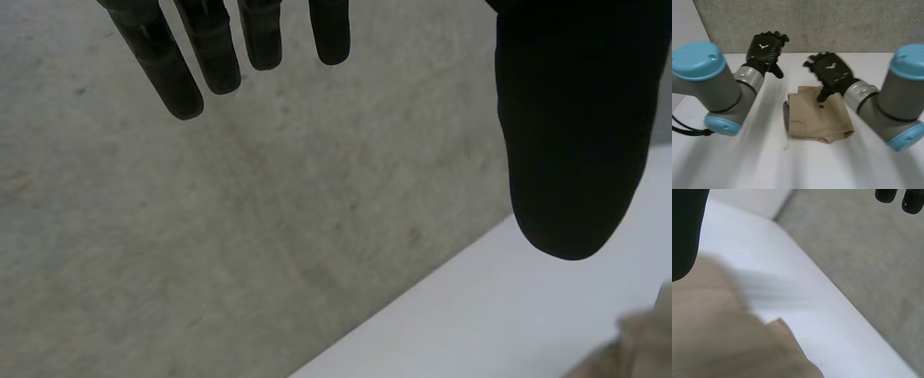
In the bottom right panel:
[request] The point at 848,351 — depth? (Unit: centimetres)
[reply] Approximately 46.4 centimetres.
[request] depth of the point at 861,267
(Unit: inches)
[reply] Approximately 27.5 inches.
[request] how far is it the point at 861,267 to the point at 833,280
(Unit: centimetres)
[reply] Approximately 10.2 centimetres.
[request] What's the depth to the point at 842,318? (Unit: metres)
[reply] Approximately 0.579 metres.
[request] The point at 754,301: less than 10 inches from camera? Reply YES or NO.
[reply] NO.
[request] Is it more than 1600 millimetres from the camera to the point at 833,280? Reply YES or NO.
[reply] NO.
